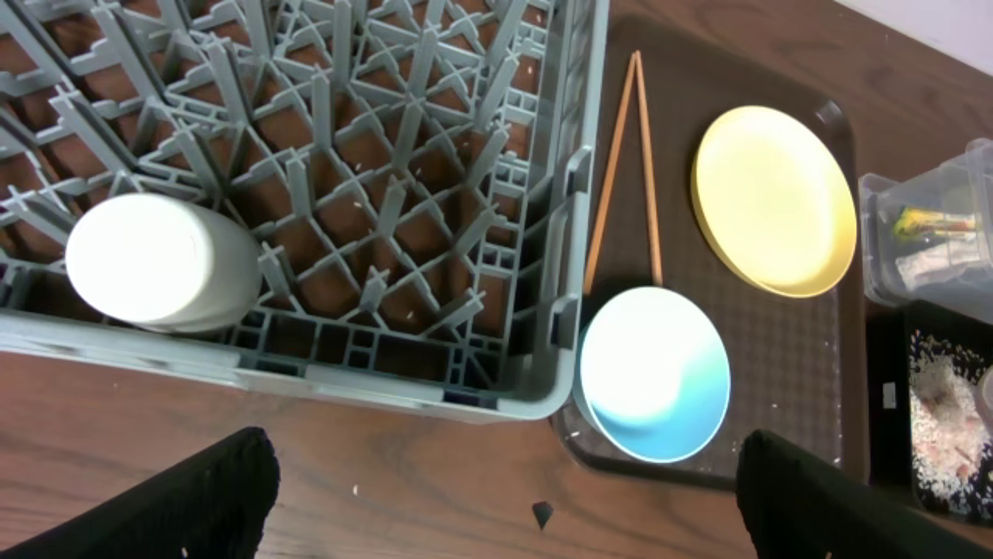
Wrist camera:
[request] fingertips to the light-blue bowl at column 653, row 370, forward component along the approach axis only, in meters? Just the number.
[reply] 0.250
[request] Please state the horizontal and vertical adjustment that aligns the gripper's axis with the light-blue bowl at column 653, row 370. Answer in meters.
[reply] right: 0.119 and down: 0.162
